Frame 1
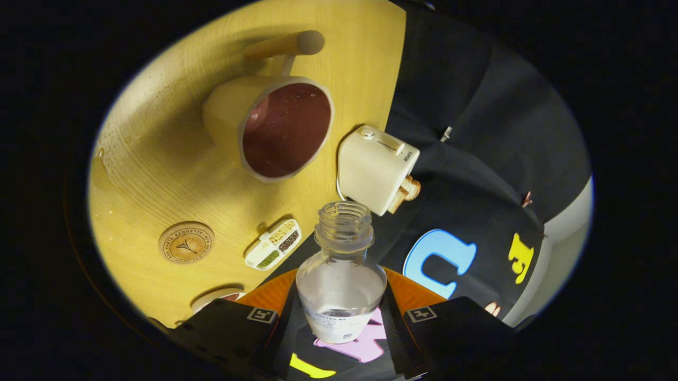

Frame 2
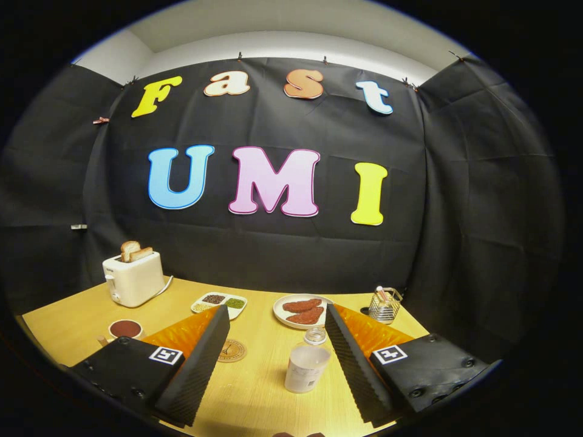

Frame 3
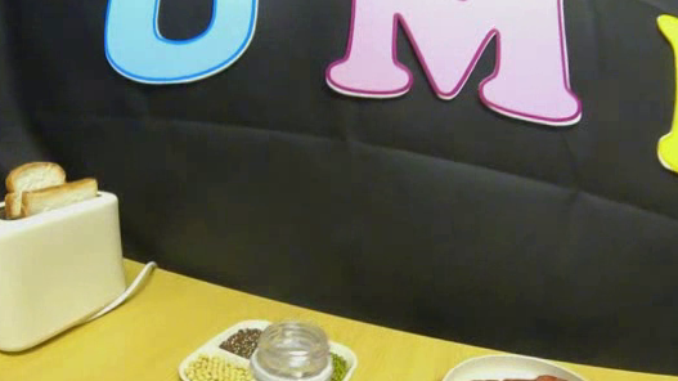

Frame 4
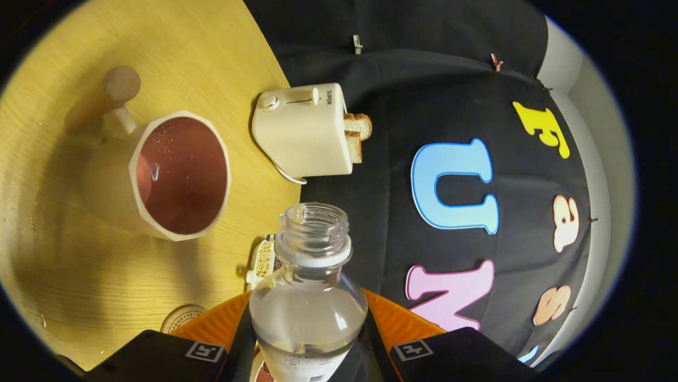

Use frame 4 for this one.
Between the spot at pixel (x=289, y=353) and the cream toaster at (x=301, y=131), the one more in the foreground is the spot at pixel (x=289, y=353).
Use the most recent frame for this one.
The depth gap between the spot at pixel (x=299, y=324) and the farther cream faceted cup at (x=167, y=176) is 5.0 centimetres.
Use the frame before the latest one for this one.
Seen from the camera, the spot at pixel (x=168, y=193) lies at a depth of 64.3 centimetres.
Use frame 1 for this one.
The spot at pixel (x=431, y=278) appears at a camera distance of 52.5 centimetres.
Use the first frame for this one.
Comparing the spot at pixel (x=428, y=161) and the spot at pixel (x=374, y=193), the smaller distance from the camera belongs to the spot at pixel (x=374, y=193).
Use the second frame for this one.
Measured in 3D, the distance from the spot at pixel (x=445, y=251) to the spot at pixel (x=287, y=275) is 73.4 centimetres.
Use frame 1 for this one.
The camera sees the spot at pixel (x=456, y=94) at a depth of 60.2 centimetres.
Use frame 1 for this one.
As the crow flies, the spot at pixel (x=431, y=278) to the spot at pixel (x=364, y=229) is 62.9 centimetres.
